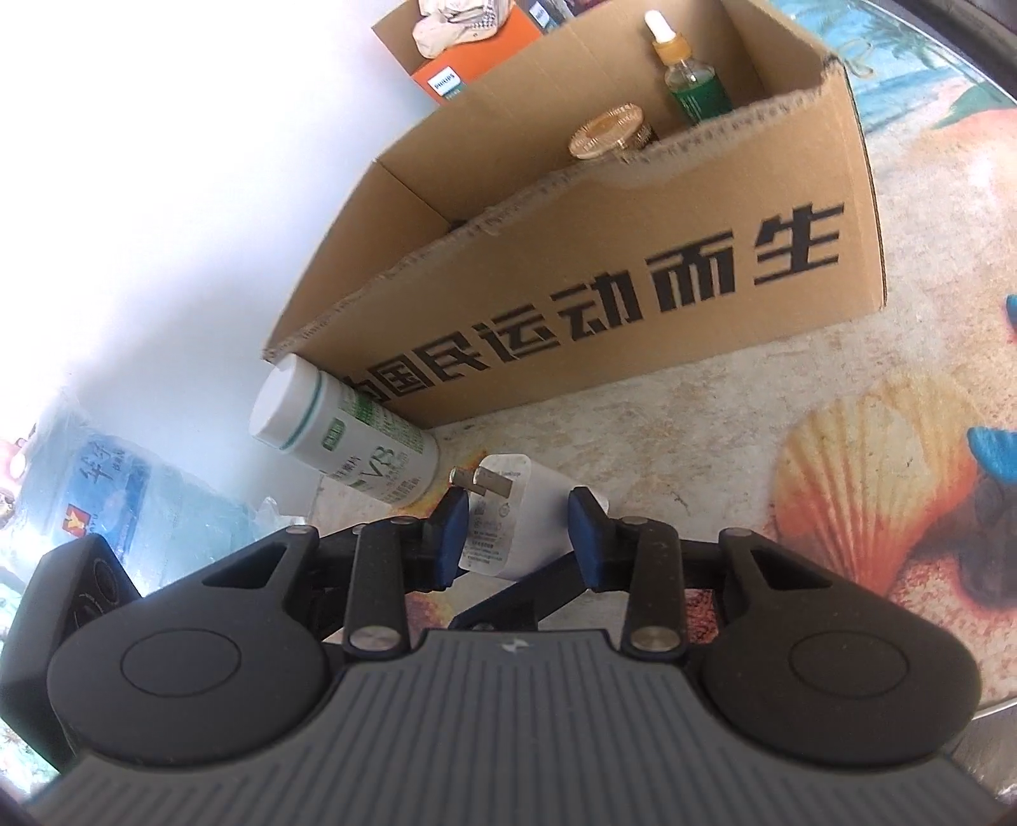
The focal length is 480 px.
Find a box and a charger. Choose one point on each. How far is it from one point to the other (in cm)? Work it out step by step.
Box: pixel (635, 267), depth ≈ 15.8 cm
Charger: pixel (508, 521), depth ≈ 13.4 cm
Offset in the image plane ≈ 9.2 cm
Depth offset = 15.8 - 13.4 = 2.4 cm
Total distance = √(offset in the image plane² + depth offset²) = √(9.2² + 2.4²) = 9.5 cm
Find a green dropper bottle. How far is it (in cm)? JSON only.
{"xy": [689, 76], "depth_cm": 22.1}
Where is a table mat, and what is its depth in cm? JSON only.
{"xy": [858, 483], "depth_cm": 13.3}
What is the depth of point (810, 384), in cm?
16.3
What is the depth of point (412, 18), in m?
1.13
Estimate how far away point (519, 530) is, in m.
0.13
